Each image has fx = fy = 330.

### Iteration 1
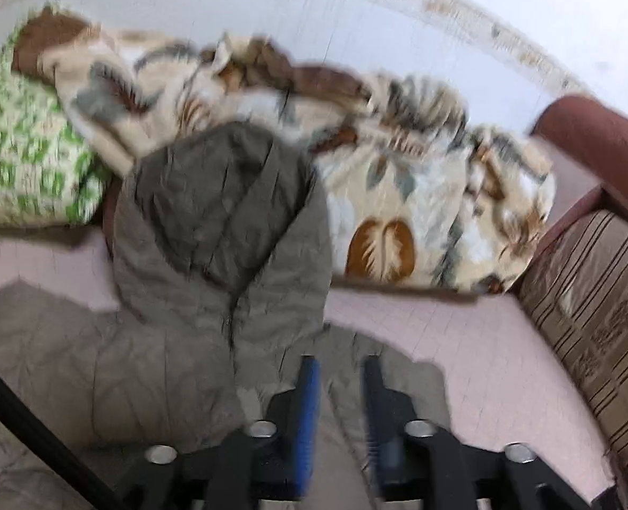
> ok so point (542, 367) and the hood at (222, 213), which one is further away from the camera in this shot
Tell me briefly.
Point (542, 367), I'd say.

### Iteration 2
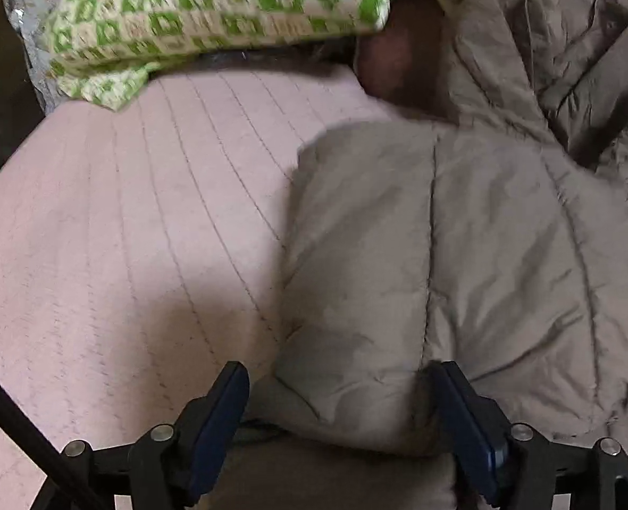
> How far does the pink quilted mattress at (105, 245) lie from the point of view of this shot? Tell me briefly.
About 214 mm from the camera.
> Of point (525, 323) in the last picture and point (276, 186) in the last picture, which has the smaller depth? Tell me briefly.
Point (525, 323) in the last picture.
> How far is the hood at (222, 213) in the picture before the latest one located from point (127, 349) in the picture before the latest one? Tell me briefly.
They're about 194 mm apart.
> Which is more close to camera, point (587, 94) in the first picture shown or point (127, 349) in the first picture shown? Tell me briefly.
point (127, 349) in the first picture shown
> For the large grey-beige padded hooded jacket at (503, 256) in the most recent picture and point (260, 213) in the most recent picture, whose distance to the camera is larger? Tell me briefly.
Point (260, 213) in the most recent picture is further.
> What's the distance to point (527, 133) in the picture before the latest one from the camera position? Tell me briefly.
Looks like 749 mm.
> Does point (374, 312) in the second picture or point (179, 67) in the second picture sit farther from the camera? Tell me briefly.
Farther: point (179, 67) in the second picture
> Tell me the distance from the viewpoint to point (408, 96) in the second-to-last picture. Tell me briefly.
The camera is 559 mm from point (408, 96) in the second-to-last picture.
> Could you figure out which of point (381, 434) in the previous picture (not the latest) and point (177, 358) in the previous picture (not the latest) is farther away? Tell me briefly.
Point (177, 358) in the previous picture (not the latest) is farther.
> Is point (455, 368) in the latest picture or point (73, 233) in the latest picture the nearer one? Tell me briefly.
That would be point (455, 368) in the latest picture.
